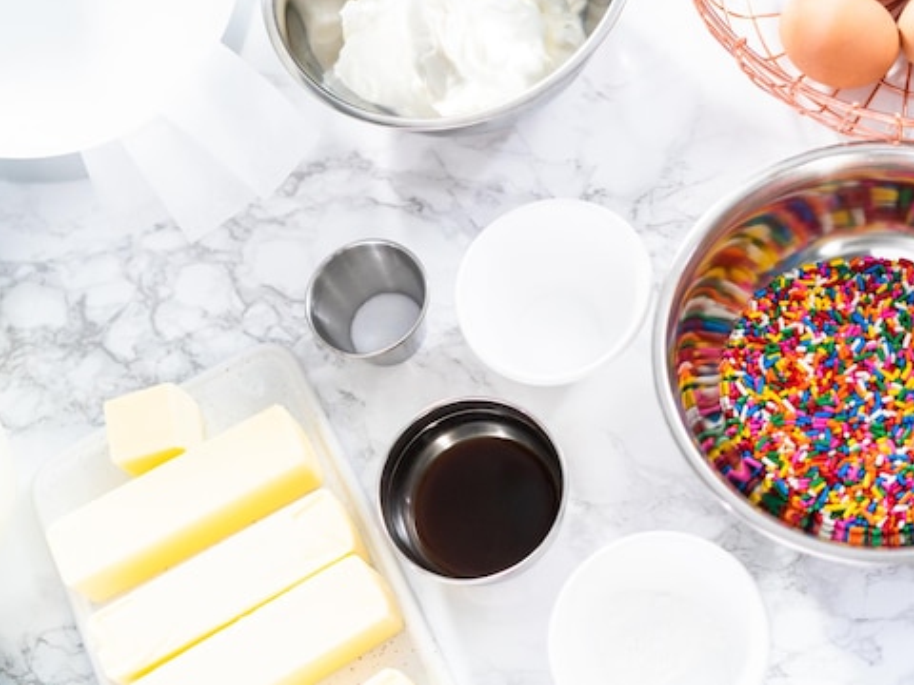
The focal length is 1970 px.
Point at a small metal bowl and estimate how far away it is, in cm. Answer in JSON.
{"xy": [473, 489], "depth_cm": 85.5}
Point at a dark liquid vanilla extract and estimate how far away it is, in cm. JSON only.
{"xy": [484, 507], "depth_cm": 85.0}
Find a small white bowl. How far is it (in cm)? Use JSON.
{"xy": [553, 290], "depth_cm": 88.5}
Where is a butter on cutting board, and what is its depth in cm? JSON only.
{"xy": [183, 505], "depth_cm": 85.1}
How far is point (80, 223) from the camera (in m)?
0.940
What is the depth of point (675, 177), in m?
0.893
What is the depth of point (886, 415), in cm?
82.5
